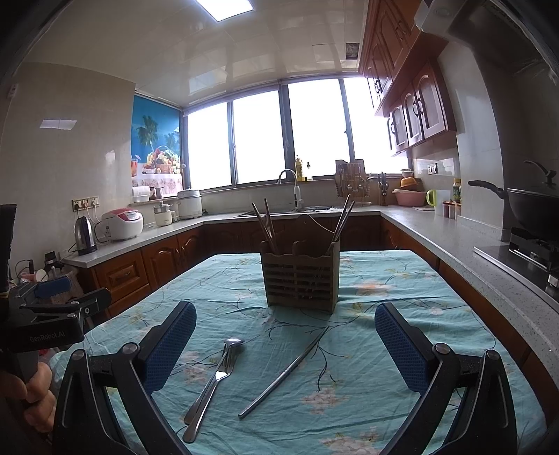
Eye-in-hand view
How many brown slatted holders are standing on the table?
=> Just one
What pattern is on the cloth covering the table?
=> It has a pattern of flowers and thin dark branches on a light blue-green background.
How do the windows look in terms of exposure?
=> Overexposed and bright white
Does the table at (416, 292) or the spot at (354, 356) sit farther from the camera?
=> The table at (416, 292).
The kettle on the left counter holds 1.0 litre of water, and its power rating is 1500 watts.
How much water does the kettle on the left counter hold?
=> The kettle holds 1.0 litre of water.
